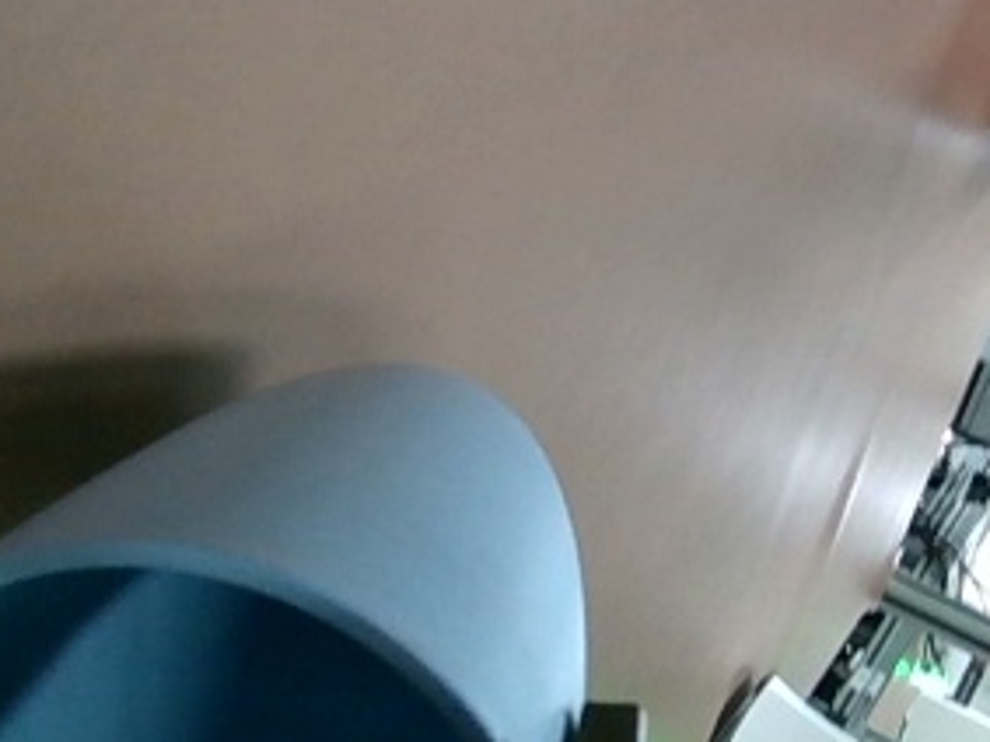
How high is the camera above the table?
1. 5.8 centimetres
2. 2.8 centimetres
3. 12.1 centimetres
3. 12.1 centimetres

